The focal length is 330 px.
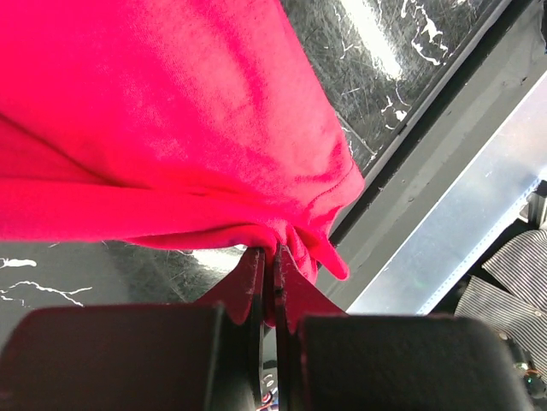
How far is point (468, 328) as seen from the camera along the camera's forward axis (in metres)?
0.033

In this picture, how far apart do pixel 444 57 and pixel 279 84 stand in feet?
0.509

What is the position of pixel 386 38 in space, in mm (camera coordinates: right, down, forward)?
(65, -99, 192)

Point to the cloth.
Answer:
(295, 244)

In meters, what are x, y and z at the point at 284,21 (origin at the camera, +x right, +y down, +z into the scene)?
(0.004, -0.079, 0.140)

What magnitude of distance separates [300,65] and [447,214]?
34.8cm

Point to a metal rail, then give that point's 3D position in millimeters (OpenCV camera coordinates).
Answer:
[444, 231], at (235, 32, 458)

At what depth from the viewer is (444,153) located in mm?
317

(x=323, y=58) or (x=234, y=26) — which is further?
(x=323, y=58)

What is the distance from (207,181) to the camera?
0.482 feet

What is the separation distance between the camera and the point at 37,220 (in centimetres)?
12.4

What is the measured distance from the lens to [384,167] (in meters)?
0.275

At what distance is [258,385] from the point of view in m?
0.073

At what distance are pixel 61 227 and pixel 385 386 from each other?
135 millimetres

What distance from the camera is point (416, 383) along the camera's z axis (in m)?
0.030

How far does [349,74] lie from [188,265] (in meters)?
0.147

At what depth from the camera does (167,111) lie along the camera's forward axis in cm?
12.9

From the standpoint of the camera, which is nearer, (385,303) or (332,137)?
(332,137)
